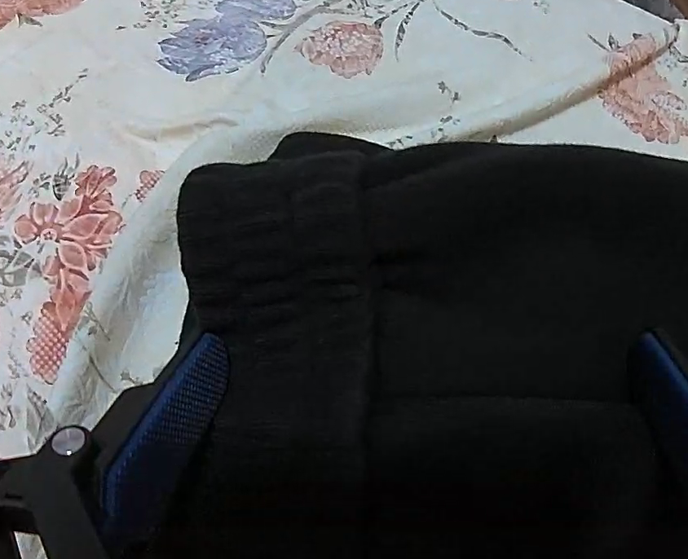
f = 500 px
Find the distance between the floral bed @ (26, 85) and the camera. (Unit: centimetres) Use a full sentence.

Seen from the camera, the floral bed @ (26, 85) lies at a depth of 20.9 cm.

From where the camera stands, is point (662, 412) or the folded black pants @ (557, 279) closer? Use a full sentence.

Between point (662, 412) and the folded black pants @ (557, 279), the lens is nearest to point (662, 412).

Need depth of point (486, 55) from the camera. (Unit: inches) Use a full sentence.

From the viewpoint of this photo, point (486, 55) is 10.5 in away.

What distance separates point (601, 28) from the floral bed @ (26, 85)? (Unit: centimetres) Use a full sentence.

Taking depth into account, point (601, 28) and the floral bed @ (26, 85) are 38.5 cm apart.

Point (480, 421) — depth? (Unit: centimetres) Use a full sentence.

The camera is separated from point (480, 421) by 9.5 cm.

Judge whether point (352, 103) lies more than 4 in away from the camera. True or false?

True.

